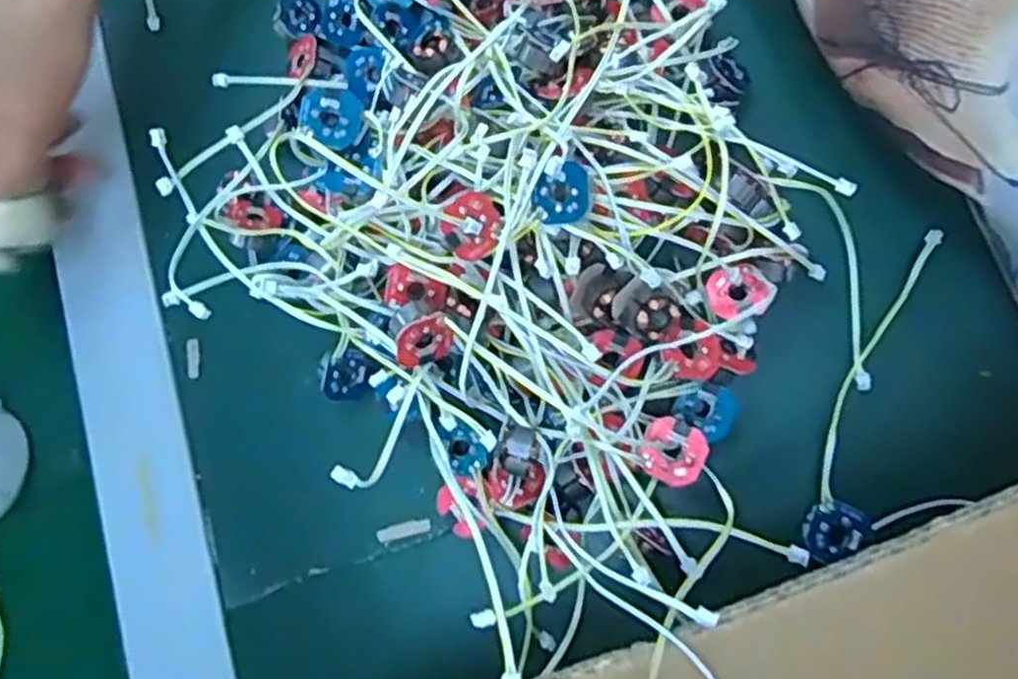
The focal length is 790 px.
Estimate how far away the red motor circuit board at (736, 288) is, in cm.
26.3
